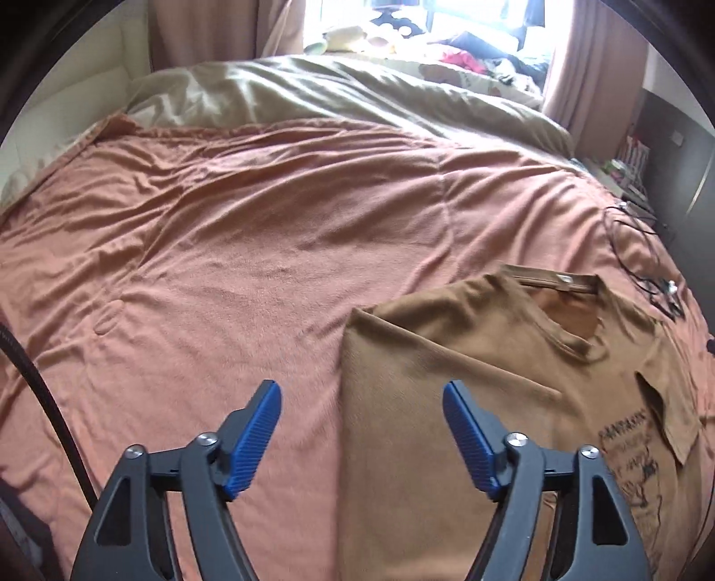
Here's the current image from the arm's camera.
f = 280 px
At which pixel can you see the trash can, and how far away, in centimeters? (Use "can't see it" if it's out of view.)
can't see it

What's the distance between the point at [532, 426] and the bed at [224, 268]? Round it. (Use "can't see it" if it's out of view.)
32 cm

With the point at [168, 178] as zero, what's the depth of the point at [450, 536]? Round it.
-21 cm

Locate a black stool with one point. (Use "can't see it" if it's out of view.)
can't see it

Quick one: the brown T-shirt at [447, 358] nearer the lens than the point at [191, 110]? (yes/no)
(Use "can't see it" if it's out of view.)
yes

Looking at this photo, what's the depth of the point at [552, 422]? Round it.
17 cm

